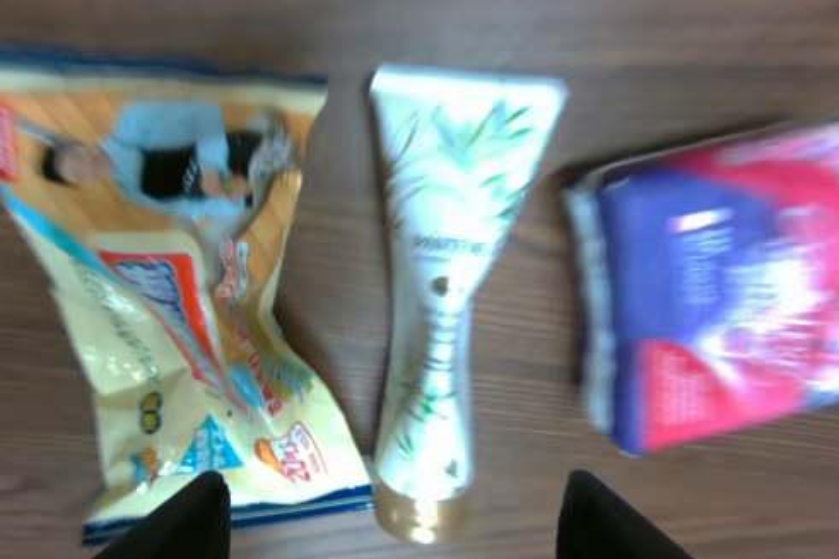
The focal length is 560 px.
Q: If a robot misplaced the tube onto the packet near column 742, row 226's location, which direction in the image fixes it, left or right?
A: left
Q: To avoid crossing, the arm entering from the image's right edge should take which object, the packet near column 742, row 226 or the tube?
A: the packet
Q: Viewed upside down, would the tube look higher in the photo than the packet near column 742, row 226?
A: no
